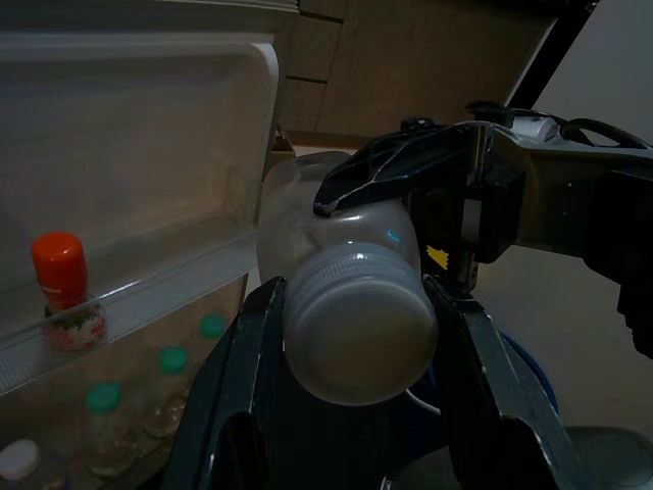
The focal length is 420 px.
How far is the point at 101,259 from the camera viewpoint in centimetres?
35.3

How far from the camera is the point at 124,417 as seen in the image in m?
0.448

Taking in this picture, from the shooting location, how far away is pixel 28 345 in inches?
10.82

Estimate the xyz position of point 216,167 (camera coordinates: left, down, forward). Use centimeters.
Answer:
(12.0, -7.9, 42.7)

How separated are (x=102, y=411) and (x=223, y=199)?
24.4 cm

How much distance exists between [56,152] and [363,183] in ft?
0.935

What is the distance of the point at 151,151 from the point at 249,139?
92 millimetres

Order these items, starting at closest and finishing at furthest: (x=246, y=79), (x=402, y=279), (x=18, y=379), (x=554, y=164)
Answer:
(x=402, y=279), (x=554, y=164), (x=18, y=379), (x=246, y=79)

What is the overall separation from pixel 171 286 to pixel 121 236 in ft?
0.250

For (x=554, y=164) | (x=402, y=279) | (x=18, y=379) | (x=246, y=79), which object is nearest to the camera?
(x=402, y=279)

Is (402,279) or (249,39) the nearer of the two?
(402,279)

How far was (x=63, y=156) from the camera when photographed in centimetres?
30.7

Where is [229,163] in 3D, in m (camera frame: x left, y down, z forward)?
(0.106, -0.083, 0.424)

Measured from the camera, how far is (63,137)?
29.8cm

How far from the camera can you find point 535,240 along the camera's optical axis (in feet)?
0.585

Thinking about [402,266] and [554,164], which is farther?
[554,164]

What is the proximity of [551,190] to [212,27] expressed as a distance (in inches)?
11.43

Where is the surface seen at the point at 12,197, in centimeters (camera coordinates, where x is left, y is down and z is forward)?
(23.4, -3.4, 29.7)

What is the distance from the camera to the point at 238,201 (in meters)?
0.439

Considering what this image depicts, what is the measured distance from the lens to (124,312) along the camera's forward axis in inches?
12.54

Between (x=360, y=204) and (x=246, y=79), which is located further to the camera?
(x=246, y=79)

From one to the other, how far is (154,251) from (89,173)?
8.7 cm

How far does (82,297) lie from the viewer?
27.8 centimetres
